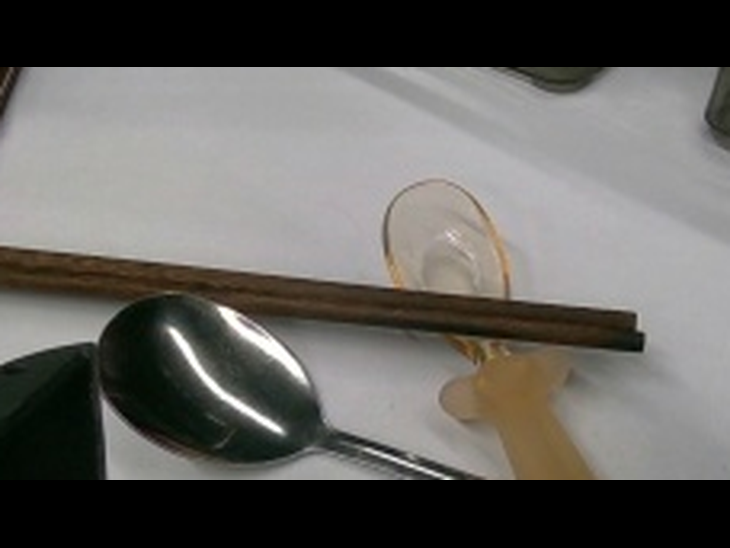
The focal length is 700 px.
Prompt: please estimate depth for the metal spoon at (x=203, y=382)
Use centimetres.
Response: 14.5cm

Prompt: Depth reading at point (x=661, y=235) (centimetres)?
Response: 17.2cm

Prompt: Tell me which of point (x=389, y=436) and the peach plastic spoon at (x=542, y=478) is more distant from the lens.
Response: point (x=389, y=436)

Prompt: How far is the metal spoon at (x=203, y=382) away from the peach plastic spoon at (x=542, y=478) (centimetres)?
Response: 7.1cm

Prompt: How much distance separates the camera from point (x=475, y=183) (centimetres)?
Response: 19.4cm

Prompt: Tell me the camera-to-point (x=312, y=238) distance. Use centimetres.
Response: 18.9cm

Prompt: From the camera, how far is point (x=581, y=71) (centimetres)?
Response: 21.3cm

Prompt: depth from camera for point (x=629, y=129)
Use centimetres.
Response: 20.1cm

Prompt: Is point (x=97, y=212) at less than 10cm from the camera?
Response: no

